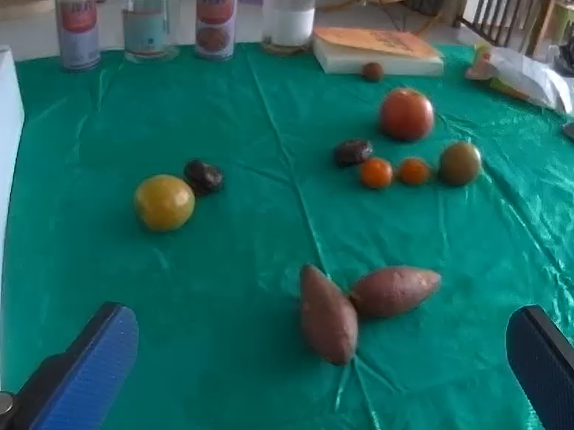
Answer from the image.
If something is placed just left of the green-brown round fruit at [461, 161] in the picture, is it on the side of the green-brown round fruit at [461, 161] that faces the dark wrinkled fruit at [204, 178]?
Yes

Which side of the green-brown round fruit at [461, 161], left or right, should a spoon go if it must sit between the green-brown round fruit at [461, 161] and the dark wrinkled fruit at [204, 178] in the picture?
Left

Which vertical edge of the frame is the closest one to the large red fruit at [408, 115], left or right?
Right

